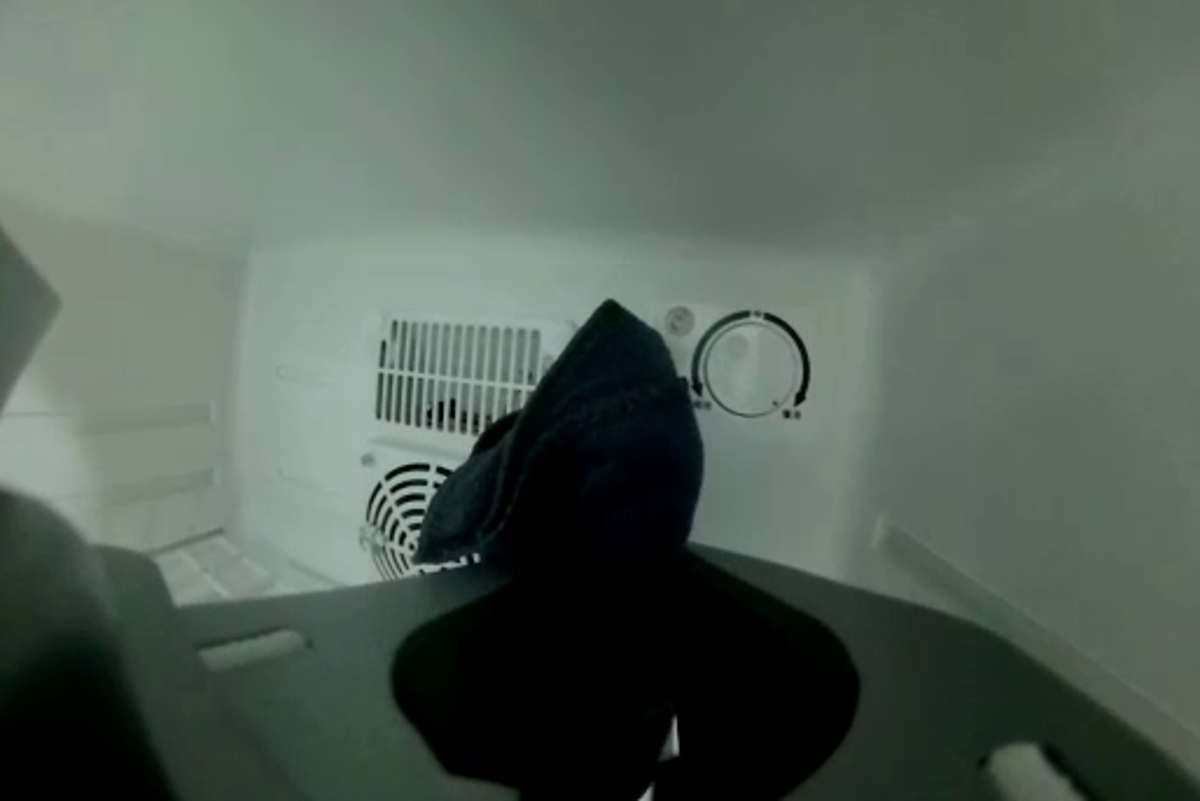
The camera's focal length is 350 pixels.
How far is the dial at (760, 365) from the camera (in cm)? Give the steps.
Physical size ≈ 4.4 cm
Endpoints: (692, 365), (808, 365)
Size in pixels = 808 - 692 = 116 px
Distance = focal length * physical size / size in pixels = 350 * 4.4 / 116 = 13.3 cm
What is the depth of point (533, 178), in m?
0.10
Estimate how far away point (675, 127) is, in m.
0.07
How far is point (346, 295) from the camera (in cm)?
14.2
